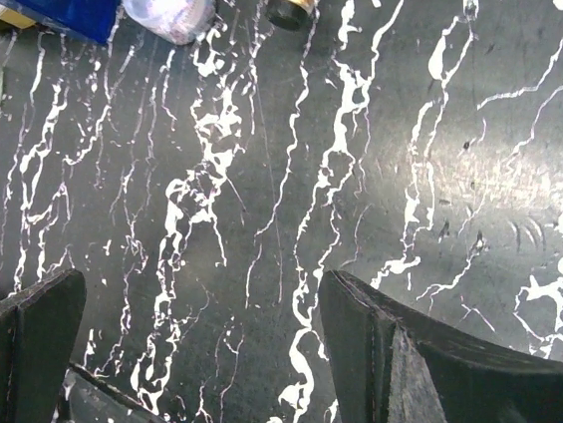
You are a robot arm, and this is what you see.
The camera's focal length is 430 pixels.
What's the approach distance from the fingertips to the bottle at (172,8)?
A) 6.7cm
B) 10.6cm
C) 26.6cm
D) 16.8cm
C)
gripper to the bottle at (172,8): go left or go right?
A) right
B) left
B)
